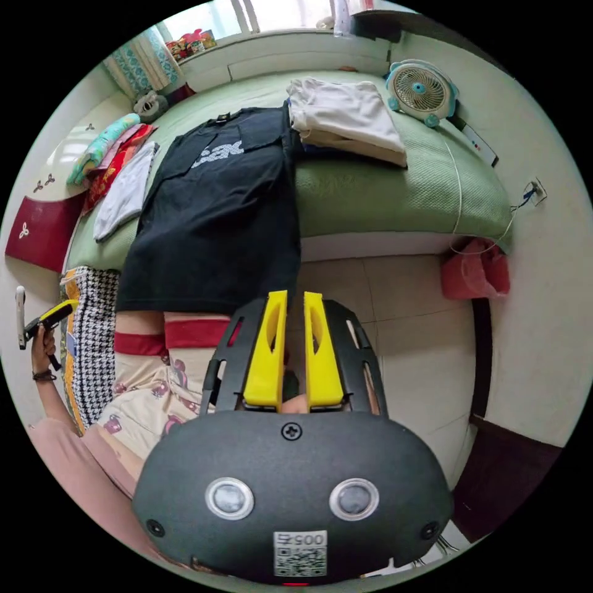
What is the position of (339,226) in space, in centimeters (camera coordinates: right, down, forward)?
(10.7, -19.3, 41.5)

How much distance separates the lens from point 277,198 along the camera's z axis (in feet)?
1.133

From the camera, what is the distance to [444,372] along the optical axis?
0.675 m

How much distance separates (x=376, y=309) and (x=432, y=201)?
52.2 cm

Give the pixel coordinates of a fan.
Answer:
(423, 92)

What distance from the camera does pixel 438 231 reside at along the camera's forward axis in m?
0.408

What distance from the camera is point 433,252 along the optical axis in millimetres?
721

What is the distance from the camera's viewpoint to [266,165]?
34.7 centimetres

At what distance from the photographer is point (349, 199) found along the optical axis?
0.354m

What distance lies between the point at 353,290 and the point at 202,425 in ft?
2.608

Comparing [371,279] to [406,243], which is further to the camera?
[371,279]

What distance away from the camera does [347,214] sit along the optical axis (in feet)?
1.246

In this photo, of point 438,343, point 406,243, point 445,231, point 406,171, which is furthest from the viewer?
point 438,343

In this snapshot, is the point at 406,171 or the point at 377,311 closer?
the point at 406,171

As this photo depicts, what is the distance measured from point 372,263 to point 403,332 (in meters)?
0.366

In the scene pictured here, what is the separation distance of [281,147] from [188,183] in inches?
11.57

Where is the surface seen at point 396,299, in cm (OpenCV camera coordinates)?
(47.4, -0.7, 75.4)

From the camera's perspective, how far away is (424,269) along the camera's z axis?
0.761 m

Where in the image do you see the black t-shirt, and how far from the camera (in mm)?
(216, 215), 324 mm
